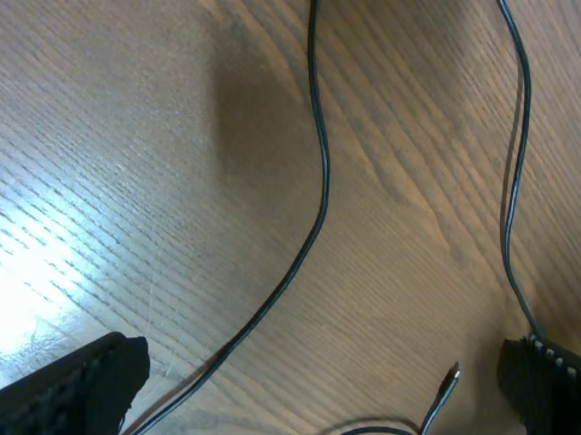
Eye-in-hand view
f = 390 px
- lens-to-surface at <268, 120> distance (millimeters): 240
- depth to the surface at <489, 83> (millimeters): 276
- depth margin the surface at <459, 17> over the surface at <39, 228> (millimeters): 38
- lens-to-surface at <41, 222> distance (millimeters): 221
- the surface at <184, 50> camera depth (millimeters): 221
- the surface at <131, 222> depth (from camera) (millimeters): 233
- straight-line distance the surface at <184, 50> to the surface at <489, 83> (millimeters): 212
